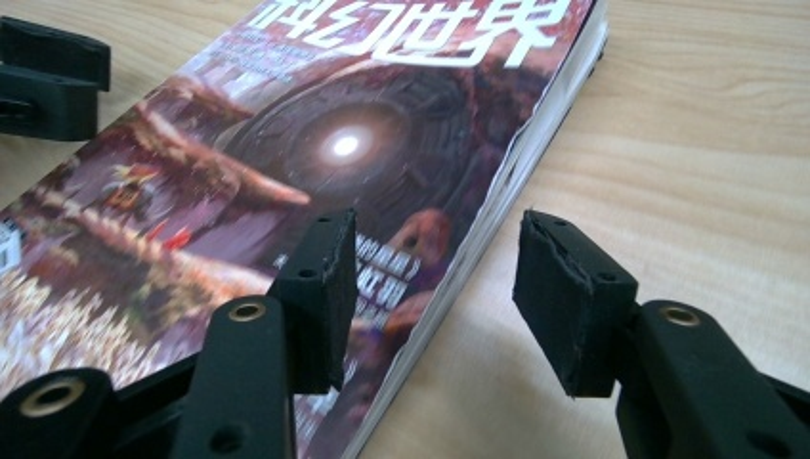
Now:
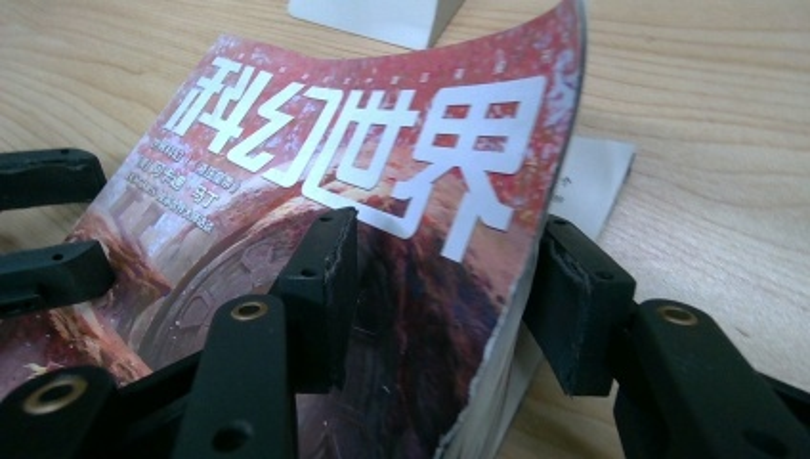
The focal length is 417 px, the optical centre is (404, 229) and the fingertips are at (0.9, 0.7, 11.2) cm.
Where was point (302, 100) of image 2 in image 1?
[368, 10]
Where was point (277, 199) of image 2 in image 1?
[350, 62]
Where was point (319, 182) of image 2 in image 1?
[388, 50]
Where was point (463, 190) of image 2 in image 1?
[519, 37]
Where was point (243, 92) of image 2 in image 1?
[316, 5]
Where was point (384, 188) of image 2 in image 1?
[451, 46]
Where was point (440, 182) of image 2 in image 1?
[499, 37]
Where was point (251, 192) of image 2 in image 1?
[325, 58]
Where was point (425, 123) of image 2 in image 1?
[484, 14]
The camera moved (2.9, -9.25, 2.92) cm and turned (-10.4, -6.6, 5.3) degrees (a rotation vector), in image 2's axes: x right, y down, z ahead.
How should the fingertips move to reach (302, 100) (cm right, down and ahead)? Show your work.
In image 1: (368, 10)
Lens distortion: small
Without the rotation = (368, 10) rotated by (10.4, 6.6, -5.3) degrees = (389, -93)
Disparity in y = -93 - 100 = -193 px
Pixels from centre = -93 - 229 = -322 px
Depth = (focal length × move down - pixels from centre × move ahead) / disparity = (417 × (-9.25) - (-322) × 2.92) / (-193) = (-3857.25 - (-940.24)) / (-193) = -2917.01 / (-193) = 15.1 cm
Right of the camera = (x - centre x) × depth / focal length = (302 - 404) × 15.1 / 417 = -3.7 cm
Down from the camera = (y - centre y) × depth / focal length = (100 - 229) × 15.1 / 417 = -4.7 cm
From the fingertips = (right, down, depth) - fingertips = (-3.7, -4.7, 15.1) - (0.9, 0.7, 11.2) = (-4.6, -5.4, 3.9) cm
Is that point where the fingertips would close? no
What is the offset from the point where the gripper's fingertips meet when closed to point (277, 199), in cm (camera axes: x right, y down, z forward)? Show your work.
In image 1: (350, 62)
Lens distortion: small
Without the rotation = (350, 62) rotated by (10.4, 6.6, -5.3) degrees = (375, -27)
Disparity in y = -27 - 199 = -226 px
Pixels from centre = -27 - 229 = -256 px
Depth = (focal length × move down - pixels from centre × move ahead) / disparity = (417 × (-9.25) - (-256) × 2.92) / (-226) = (-3857.25 - (-747.52)) / (-226) = -3109.73 / (-226) = 13.8 cm
Right of the camera = (x - centre x) × depth / focal length = (277 - 404) × 13.8 / 417 = -4.2 cm
Down from the camera = (y - centre y) × depth / focal length = (199 - 229) × 13.8 / 417 = -1.0 cm
From the fingertips = (right, down, depth) - fingertips = (-4.2, -1.0, 13.8) - (0.9, 0.7, 11.2) = (-5.1, -1.7, 2.6) cm
Is that point where the fingertips would close? no
